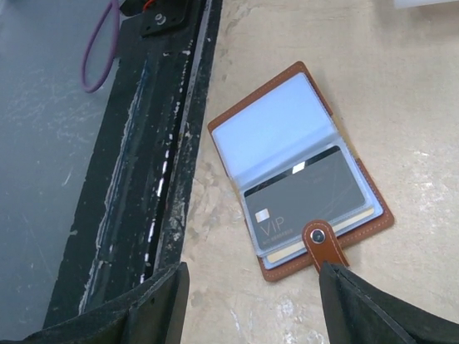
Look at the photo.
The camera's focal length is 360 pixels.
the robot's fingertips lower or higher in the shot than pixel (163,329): higher
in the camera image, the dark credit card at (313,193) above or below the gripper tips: above
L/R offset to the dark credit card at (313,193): 4 cm to the right
